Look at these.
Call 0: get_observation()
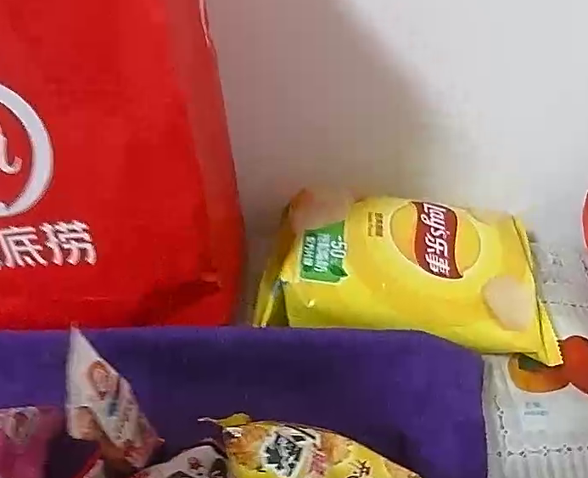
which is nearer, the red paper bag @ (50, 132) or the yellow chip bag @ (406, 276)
The red paper bag, it seems.
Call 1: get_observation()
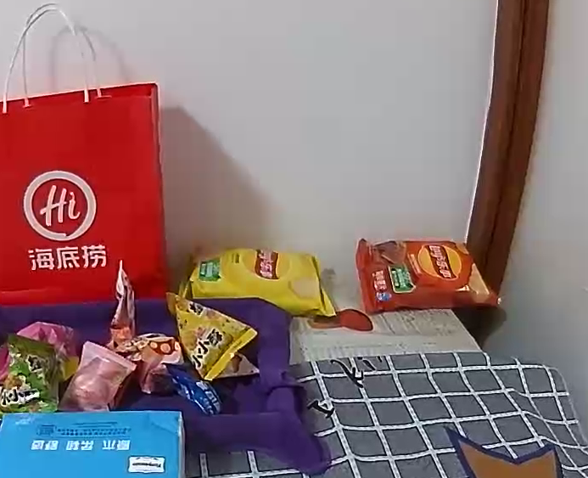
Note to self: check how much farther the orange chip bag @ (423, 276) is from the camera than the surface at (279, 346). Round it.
16 centimeters more distance.
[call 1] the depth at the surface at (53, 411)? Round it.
Around 40 centimeters.
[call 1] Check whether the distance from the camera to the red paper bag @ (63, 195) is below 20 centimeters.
no
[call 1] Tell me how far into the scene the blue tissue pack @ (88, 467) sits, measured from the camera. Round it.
33 centimeters.
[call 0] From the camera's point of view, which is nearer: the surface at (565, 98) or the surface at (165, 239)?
I'd say the surface at (165, 239).
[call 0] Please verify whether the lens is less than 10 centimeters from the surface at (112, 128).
no
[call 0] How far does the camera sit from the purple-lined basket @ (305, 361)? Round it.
About 27 centimeters from the camera.
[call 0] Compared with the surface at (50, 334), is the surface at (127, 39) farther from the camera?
no
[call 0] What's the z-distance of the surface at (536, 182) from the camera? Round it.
The surface at (536, 182) sits about 37 centimeters away.
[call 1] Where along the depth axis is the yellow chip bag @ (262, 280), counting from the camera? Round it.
Maybe 64 centimeters.
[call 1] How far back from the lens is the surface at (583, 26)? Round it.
55 centimeters.
